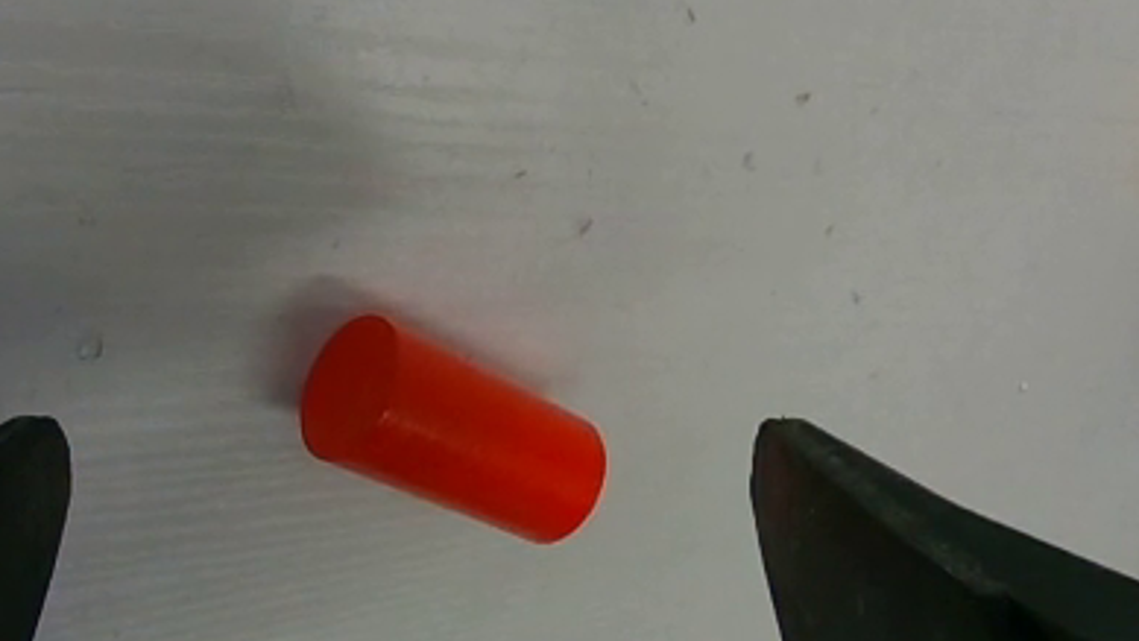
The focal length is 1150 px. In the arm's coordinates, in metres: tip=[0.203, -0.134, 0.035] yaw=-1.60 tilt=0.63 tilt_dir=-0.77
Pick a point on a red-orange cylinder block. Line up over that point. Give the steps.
Red-orange cylinder block: pixel (393, 408)
Where the gripper would land: (293, 372)
Gap right in the picture ≈ 0.010 m
Gap up in the picture ≈ -0.001 m
Picture right, in the arm's axes = (cos(yaw), sin(yaw)) = (cos(-1.60), sin(-1.60)) = (-0.029, -1.000)
Picture up, in the arm's axes = (-sin(yaw), cos(yaw)) = (1.000, -0.029)
Move = gap right * picture right + gap up * picture up = 0.010 * (-0.029, -1.000) + (-0.001) * (1.000, -0.029) = (-0.001, -0.010) m
Goal = tip + move = (0.203, -0.134) + (-0.001, -0.010) = (0.202, -0.144) m
Distance to move = sqrt((-0.001)^2 + (-0.010)^2) = 0.010 m
Lined up before moving (within 0.02 m)? 0.010 < 0.02, so yes
